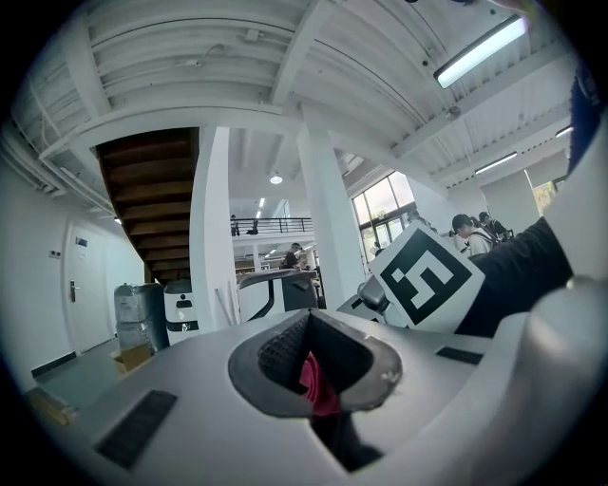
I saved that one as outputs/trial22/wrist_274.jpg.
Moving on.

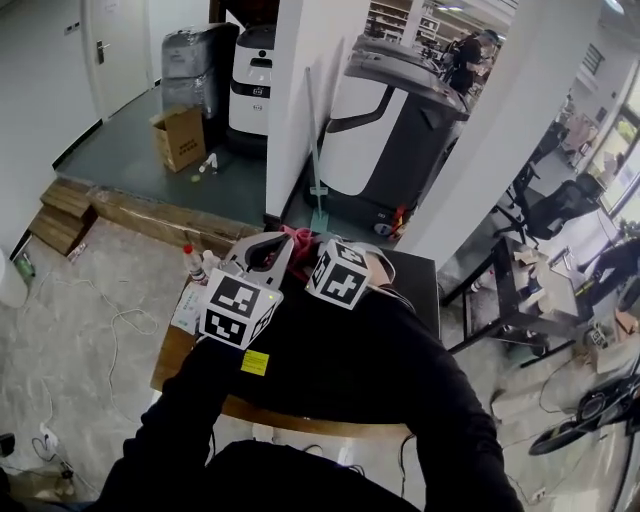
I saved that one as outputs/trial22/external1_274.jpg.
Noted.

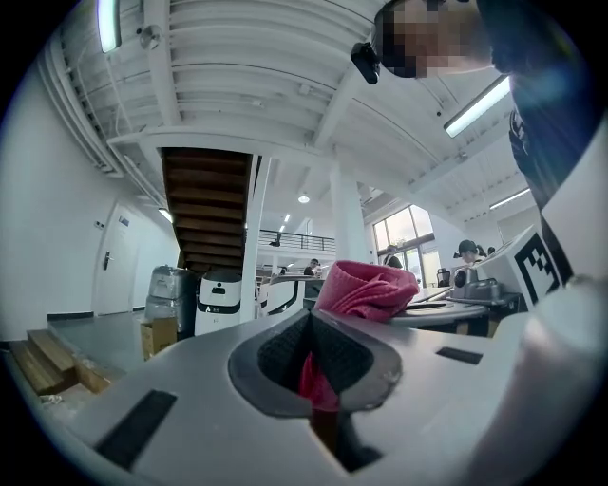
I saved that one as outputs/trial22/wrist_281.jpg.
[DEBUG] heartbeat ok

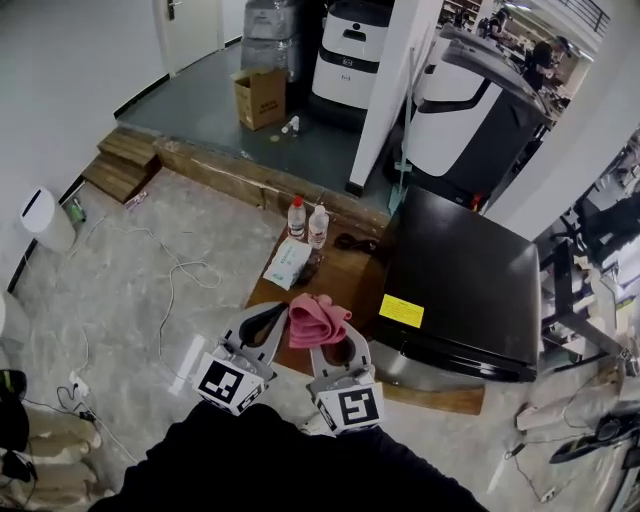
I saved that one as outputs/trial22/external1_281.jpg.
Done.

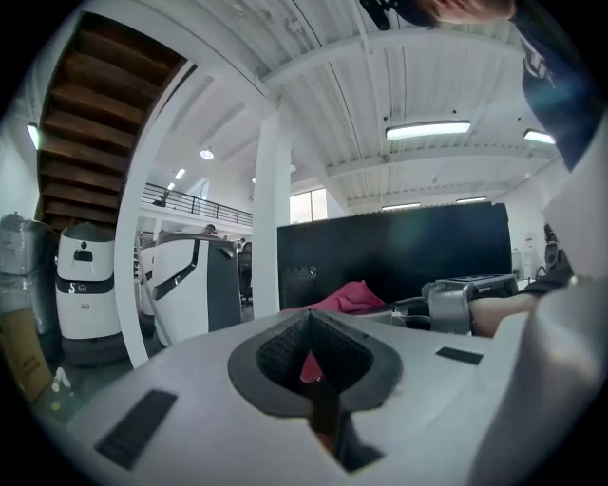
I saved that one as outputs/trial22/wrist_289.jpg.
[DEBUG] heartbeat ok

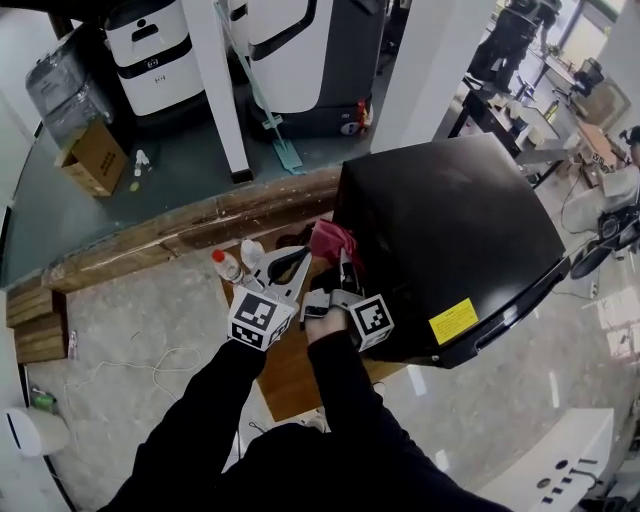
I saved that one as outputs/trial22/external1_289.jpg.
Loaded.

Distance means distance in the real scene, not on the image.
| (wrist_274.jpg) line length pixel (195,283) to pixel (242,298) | 49.0 cm. |
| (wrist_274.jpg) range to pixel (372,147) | 157.7 cm. |
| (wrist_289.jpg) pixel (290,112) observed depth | 133.6 cm. |
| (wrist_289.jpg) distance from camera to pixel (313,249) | 22.1 cm. |
